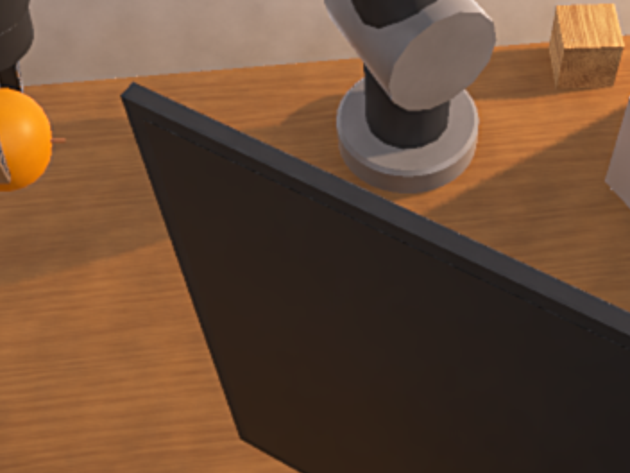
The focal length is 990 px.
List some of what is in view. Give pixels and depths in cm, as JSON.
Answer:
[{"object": "cube", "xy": [586, 45], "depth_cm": 94.6}]

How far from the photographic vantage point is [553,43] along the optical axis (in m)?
0.998

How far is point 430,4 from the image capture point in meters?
0.775

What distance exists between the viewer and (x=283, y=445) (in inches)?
24.32

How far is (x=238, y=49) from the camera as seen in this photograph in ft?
4.148

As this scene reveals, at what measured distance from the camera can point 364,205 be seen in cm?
34.5

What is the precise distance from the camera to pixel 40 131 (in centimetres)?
71.7
